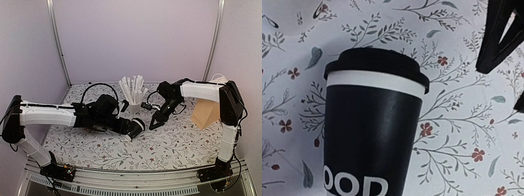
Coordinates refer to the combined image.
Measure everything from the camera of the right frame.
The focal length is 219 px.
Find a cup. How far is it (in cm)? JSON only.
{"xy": [370, 140], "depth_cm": 13.9}
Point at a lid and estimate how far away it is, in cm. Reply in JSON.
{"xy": [377, 68], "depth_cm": 14.0}
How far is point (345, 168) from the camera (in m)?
0.138
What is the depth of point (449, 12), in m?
0.291
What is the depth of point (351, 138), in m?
0.139
